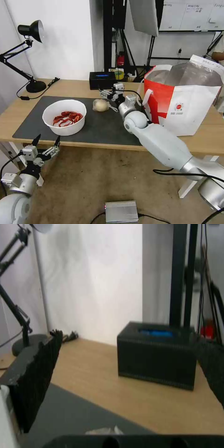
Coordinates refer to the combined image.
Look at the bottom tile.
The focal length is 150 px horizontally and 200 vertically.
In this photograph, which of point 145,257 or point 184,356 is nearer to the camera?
point 184,356

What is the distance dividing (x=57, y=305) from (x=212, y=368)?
2.484 feet

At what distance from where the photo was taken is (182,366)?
0.359m

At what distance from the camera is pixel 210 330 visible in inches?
85.09

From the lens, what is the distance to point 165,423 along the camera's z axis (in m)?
0.296

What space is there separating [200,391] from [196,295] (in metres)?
1.291

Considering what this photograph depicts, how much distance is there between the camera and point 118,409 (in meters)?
0.337

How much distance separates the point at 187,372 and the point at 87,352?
35.4cm

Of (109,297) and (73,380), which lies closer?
(73,380)

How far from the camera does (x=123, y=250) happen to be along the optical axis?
51.0cm

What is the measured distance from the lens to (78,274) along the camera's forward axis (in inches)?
25.38

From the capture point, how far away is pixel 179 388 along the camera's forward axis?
374 mm

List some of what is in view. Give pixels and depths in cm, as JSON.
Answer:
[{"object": "black box", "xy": [158, 357], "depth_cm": 37.7}]

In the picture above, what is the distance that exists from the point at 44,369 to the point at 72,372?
401 mm

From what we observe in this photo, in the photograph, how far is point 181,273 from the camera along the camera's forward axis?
0.544m

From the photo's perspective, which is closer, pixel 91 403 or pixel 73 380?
pixel 91 403

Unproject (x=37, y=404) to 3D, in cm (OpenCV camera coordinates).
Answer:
(-4.1, 2.8, 8.4)

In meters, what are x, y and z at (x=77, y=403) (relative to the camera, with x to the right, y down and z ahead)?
(-0.083, 0.122, 0.361)
